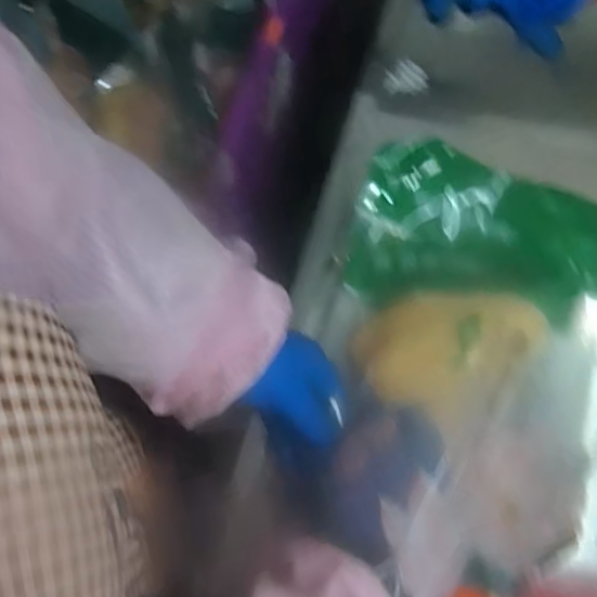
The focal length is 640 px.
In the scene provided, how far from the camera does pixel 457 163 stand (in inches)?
20.13

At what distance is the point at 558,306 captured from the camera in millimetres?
503

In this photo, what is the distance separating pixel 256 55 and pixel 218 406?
369mm

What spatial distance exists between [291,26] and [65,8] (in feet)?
0.77

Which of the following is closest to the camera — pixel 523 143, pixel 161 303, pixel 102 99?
pixel 161 303

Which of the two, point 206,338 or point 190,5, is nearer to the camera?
point 206,338

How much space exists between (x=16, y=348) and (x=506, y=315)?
318 mm

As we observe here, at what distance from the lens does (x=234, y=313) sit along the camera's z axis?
39.4 cm

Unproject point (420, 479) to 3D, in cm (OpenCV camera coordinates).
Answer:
(7.3, 10.8, 37.8)

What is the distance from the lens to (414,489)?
377 mm

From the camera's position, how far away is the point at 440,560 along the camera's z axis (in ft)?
1.33

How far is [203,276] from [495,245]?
0.839ft

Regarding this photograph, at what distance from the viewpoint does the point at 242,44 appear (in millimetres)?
622

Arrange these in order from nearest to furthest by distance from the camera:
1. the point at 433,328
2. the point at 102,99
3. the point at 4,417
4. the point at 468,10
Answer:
the point at 4,417, the point at 433,328, the point at 468,10, the point at 102,99

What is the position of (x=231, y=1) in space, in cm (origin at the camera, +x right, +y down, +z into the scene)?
(-6.6, -29.2, 62.5)

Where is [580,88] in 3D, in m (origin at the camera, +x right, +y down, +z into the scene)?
(0.376, -0.281, 0.822)

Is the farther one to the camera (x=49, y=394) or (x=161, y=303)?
(x=161, y=303)

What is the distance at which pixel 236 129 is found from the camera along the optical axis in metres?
0.65

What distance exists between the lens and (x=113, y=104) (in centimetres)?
69.4

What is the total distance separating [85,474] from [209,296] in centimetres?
16.0

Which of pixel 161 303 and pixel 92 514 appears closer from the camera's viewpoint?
pixel 92 514

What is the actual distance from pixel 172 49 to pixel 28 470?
21.99 inches

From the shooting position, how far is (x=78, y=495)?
0.24 m
